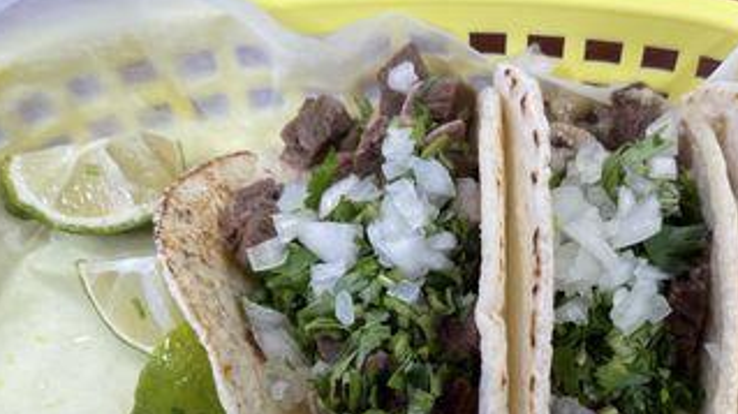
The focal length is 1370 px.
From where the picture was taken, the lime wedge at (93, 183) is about 15.7 in away.
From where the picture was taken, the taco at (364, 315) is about 13.2 in away.
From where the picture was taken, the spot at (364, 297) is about 13.2 in away.
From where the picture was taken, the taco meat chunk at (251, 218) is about 14.2 in away.
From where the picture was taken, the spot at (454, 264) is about 13.3 in away.
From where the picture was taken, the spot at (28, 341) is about 15.5 in away.
